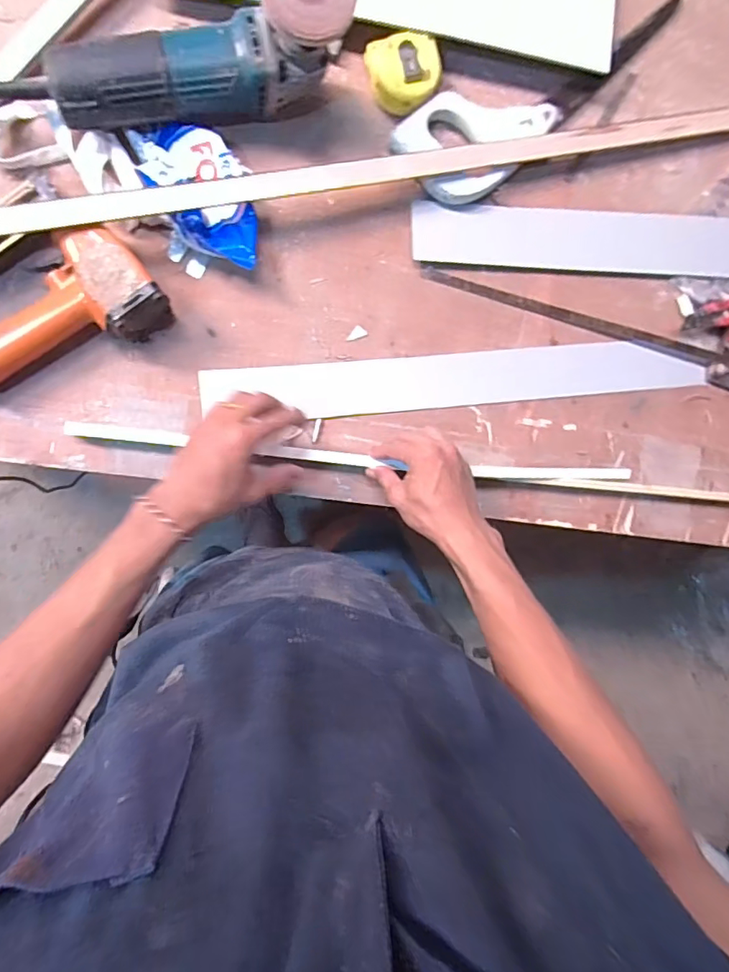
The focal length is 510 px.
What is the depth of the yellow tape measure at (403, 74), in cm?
51.0
